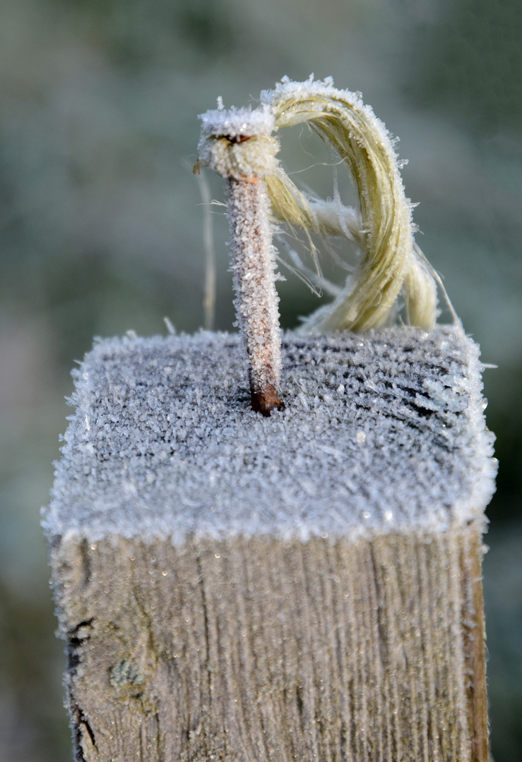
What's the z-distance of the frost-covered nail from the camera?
3.5 in
